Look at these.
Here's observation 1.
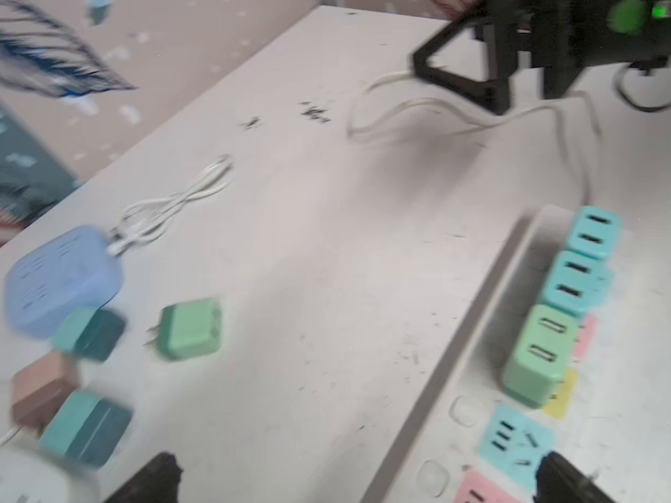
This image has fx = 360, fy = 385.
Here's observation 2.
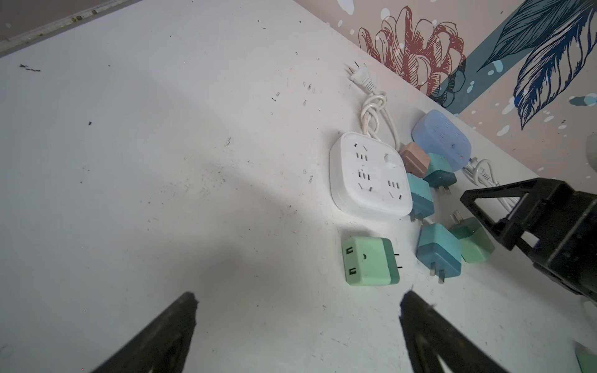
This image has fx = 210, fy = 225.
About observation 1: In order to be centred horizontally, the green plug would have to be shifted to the right.
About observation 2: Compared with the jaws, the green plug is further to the right in the image.
